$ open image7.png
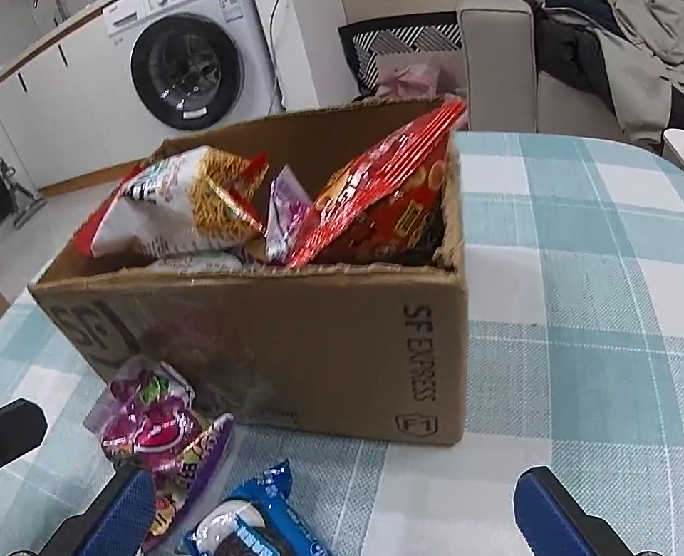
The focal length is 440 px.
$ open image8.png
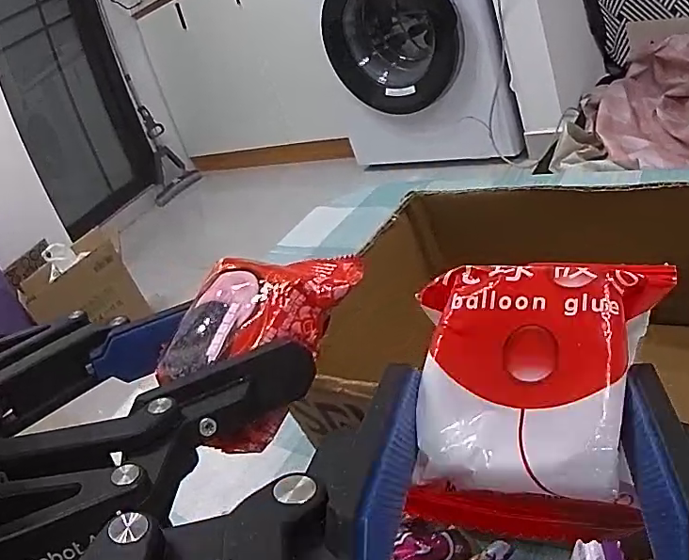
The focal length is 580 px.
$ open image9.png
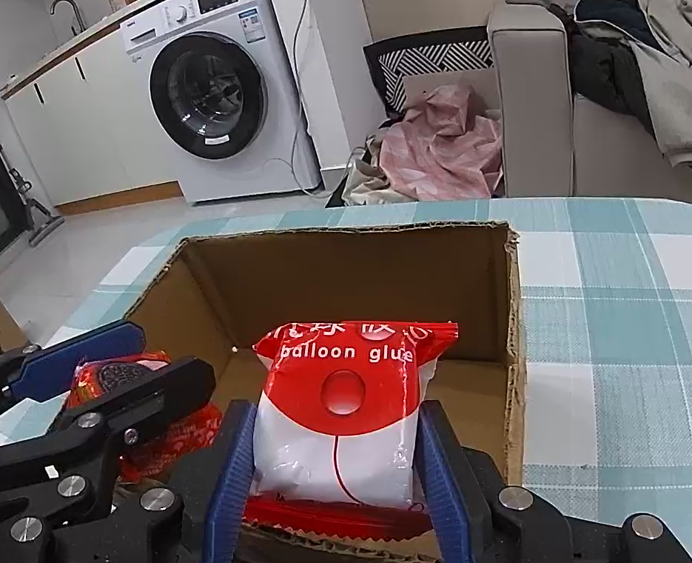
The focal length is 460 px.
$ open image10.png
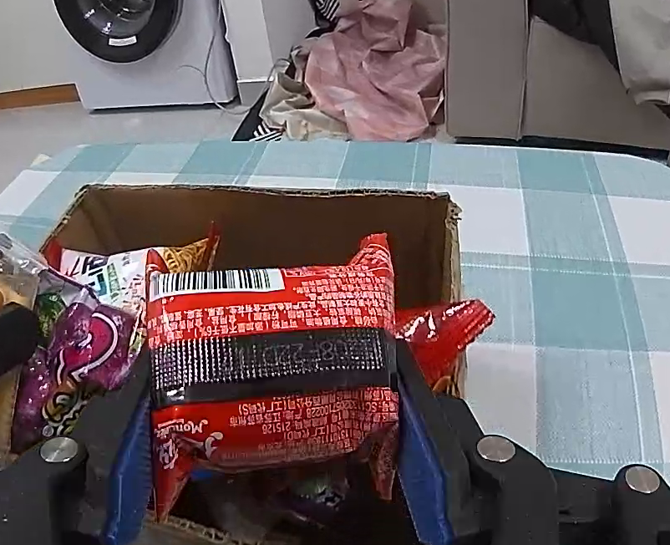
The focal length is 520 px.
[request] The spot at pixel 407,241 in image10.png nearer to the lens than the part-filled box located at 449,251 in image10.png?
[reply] no
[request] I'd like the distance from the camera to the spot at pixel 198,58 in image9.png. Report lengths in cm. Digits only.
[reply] 147.7
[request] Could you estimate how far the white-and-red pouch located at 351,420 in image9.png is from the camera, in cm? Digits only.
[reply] 10.3
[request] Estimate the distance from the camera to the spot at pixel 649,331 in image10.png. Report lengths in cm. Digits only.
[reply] 26.3
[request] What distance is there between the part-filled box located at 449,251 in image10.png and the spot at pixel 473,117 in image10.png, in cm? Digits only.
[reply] 115.6
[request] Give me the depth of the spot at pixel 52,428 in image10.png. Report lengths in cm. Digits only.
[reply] 14.2
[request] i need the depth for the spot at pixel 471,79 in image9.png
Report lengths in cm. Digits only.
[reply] 177.0
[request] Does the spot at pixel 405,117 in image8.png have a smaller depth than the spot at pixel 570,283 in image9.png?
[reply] no
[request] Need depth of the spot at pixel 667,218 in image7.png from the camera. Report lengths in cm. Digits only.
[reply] 27.2
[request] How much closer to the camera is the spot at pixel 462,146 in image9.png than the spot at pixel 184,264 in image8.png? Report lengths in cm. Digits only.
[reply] 37.0
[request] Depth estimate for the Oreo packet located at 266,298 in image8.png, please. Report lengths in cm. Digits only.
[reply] 18.2
